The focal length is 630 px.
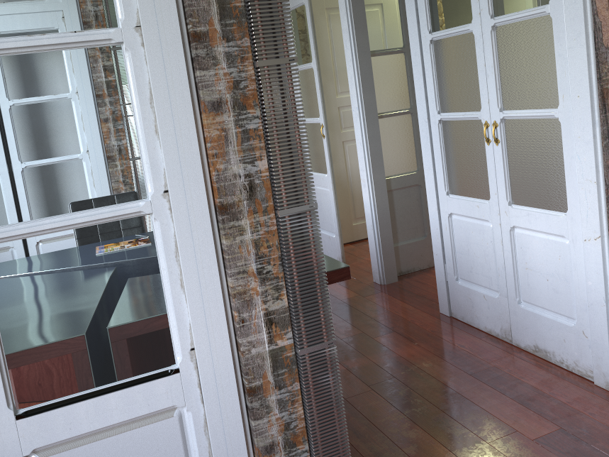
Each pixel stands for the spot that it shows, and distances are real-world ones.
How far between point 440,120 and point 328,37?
7.47 ft

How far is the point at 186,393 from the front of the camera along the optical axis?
171 centimetres

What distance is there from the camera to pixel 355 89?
416cm

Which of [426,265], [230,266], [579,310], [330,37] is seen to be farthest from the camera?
[330,37]

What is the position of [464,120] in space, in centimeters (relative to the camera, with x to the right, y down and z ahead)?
(83, -56, 320)

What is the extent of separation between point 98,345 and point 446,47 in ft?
7.79

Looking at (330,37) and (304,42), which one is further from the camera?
(330,37)

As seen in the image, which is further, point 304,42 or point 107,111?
point 304,42

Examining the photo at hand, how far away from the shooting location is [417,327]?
362 cm

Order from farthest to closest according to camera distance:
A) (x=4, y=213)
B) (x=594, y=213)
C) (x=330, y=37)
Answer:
1. (x=330, y=37)
2. (x=594, y=213)
3. (x=4, y=213)

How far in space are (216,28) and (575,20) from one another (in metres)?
1.55

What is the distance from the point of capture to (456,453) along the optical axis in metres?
2.42

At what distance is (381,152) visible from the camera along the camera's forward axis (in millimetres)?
4276

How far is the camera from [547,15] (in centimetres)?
254

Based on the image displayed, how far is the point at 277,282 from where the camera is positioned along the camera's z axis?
1737 mm

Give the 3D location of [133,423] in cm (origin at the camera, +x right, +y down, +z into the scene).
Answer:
(-45, 50, 168)

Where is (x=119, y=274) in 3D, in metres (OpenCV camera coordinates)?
(-0.47, 0.11, 1.61)

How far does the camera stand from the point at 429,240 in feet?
15.2

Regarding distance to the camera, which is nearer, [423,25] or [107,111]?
[107,111]

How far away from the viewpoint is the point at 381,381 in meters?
3.05

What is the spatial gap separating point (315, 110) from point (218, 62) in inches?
133

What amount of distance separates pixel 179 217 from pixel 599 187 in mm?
1735

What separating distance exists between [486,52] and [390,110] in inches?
58.6
